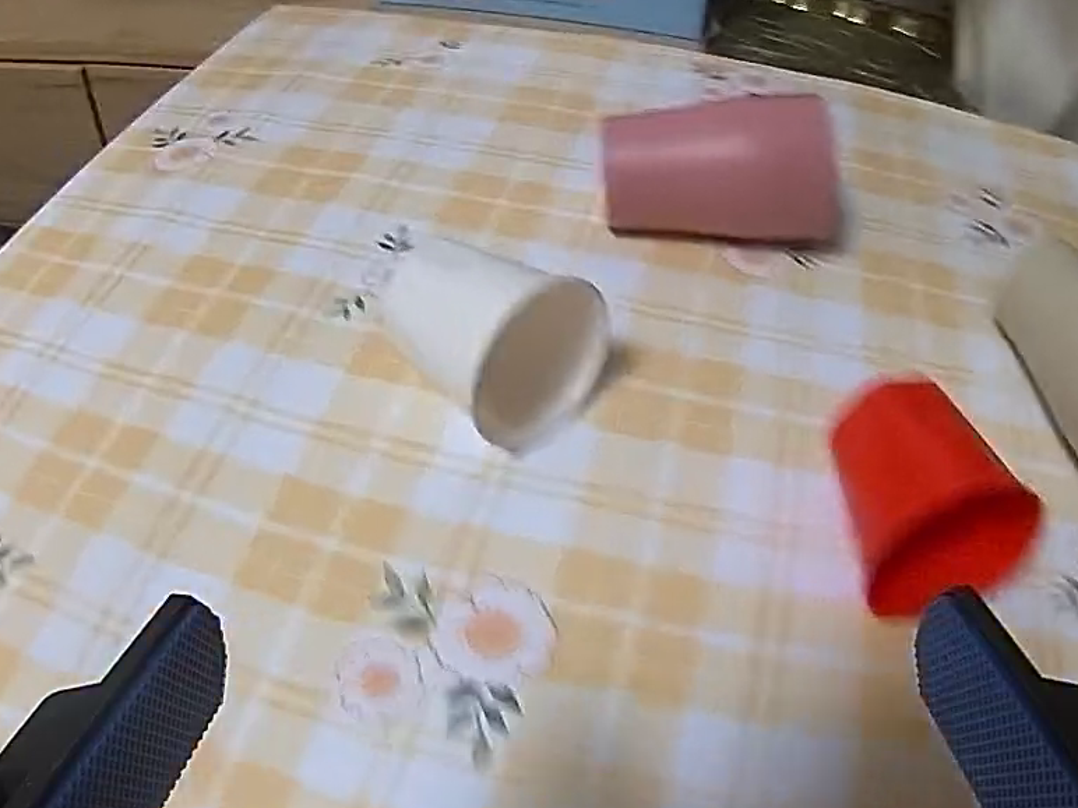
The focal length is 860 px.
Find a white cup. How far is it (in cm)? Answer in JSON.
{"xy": [493, 338], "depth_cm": 27.5}
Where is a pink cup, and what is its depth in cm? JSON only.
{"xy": [719, 166], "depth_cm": 37.4}
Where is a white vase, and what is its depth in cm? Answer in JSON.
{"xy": [1054, 45], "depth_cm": 50.0}
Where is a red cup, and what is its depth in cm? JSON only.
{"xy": [929, 491], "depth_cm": 23.9}
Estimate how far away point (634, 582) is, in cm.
27.8
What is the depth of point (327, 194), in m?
0.42
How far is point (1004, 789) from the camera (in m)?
0.08
